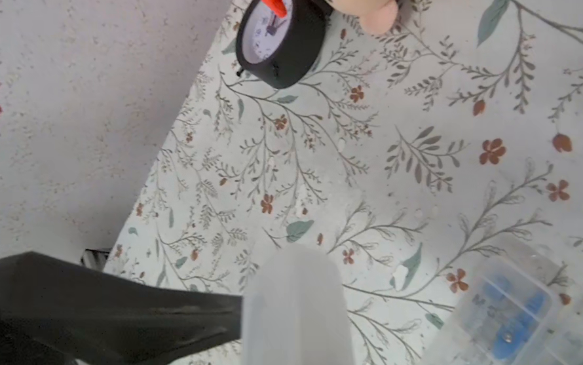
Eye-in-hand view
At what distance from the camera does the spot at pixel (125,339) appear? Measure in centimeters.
Around 14.1 centimeters.
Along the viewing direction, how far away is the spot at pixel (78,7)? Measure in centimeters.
Around 54.4 centimeters.
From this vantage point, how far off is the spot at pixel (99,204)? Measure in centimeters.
Around 67.1 centimeters.
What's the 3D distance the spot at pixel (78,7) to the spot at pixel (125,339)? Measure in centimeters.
Around 51.5 centimeters.
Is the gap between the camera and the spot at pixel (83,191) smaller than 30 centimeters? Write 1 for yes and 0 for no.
0
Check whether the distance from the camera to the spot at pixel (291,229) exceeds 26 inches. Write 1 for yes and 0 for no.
0
